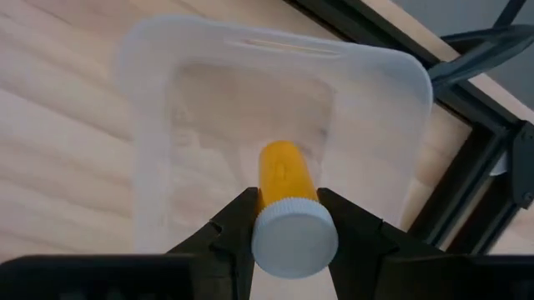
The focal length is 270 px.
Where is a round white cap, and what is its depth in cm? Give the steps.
Position in the image: (295, 233)
Endpoints: (252, 237), (337, 237)
Size in the image = 337 − 252 = 85 px
True size ≈ 2.5 cm
Distance from the camera = focal length × true size ÷ size in the image = 270 × 2.5 ÷ 85 = 7.9 cm
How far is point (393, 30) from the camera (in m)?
0.187
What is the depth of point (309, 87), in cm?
19.9
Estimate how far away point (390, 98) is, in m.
0.212
